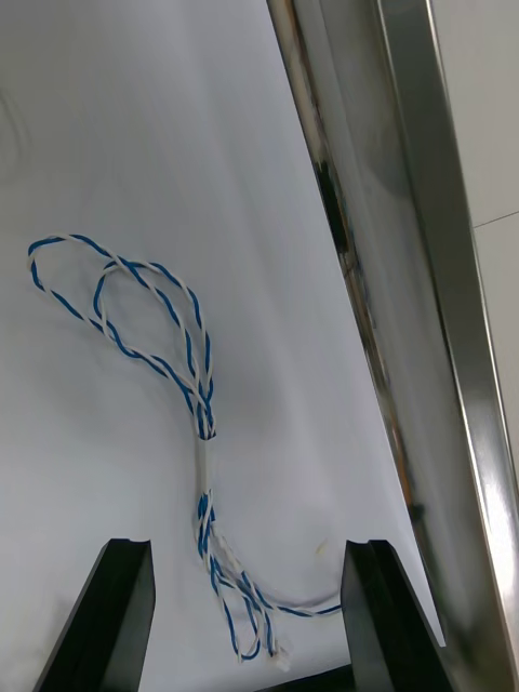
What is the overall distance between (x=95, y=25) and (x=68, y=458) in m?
0.12

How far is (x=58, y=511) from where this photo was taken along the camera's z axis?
0.14 meters

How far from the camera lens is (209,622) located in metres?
0.16

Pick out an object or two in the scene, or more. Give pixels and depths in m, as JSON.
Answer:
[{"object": "metal tray", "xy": [373, 217], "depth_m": 0.111}]

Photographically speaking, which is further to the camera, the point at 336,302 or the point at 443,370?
the point at 336,302

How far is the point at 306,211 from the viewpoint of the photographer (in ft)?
0.40

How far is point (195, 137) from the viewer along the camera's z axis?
11.5 cm

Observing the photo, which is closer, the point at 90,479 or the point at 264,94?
the point at 264,94

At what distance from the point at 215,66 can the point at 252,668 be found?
0.672ft

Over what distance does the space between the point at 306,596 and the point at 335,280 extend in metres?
0.12

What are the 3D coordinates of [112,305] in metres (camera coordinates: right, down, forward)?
(-0.040, -0.012, 0.125)

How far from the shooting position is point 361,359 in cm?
13.4

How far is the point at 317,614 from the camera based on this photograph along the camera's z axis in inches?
6.20

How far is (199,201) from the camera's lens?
4.71 inches

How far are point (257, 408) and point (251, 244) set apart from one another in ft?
0.17

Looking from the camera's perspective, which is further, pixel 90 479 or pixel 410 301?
pixel 90 479

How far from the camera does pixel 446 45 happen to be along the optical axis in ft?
0.38

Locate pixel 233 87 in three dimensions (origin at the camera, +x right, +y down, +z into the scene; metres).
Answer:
(-0.005, -0.069, 0.113)
